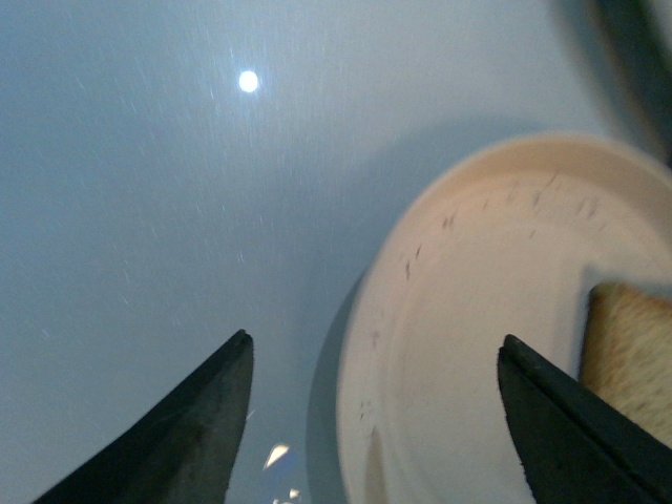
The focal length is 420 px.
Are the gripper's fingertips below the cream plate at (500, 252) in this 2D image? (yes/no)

yes

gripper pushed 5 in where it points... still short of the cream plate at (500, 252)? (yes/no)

no

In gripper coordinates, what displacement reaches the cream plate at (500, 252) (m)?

right 0.069, down 0.027, forward 0.094

